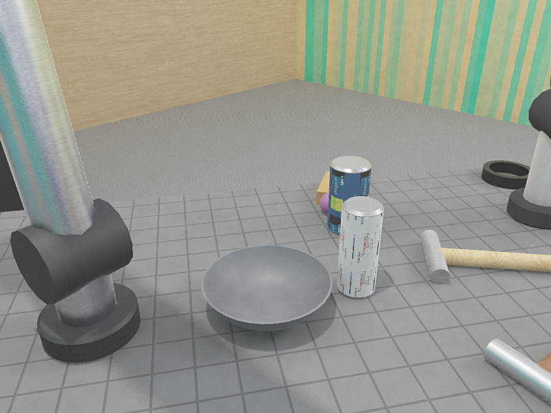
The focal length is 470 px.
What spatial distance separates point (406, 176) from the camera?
3.297ft

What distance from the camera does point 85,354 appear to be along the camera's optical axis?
0.533 meters

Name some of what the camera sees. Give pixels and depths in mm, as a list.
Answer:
- can [359,246]: 598 mm
- bowl [266,286]: 659 mm

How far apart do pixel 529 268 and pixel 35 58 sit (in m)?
0.684

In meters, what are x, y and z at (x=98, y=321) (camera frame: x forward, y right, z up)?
(0.550, -0.208, -0.135)

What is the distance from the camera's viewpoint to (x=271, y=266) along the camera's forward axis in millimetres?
676

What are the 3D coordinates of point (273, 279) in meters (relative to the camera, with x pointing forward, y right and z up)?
(0.668, -0.003, -0.104)

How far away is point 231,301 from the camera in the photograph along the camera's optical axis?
62.8cm

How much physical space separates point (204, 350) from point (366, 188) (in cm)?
36.1

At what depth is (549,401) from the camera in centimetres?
47.9

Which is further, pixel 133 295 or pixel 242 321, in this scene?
pixel 133 295

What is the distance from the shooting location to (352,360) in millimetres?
542

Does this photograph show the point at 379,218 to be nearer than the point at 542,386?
No

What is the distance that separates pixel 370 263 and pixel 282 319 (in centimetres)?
13.5

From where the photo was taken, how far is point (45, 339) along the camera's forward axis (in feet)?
1.751

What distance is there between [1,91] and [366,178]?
0.509 m

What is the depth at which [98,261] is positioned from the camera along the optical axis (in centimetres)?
51.2

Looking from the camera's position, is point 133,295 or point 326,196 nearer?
point 133,295
